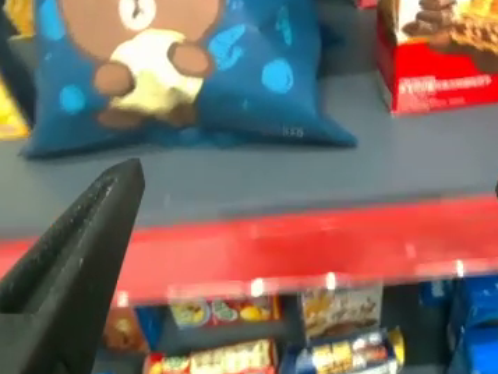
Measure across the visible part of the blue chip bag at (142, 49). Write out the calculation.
Actual size ≈ 14.6 cm
Edge pixels: (41, 50), (320, 48)
Size in pixels = √((320 − 41)² + (50 − 48)²) = 279 px
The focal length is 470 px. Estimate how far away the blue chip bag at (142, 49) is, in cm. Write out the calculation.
Distance from the camera = focal length × actual size / size in pixels = 470 × 14.6 / 279 = 24.6 cm
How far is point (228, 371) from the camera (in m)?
0.49
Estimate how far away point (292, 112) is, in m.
0.24
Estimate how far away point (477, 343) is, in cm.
46.2
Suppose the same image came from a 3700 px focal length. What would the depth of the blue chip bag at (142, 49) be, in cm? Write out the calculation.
Distance from the camera = focal length × actual size / size in pixels = 3700 × 14.6 / 279 = 193.6 cm
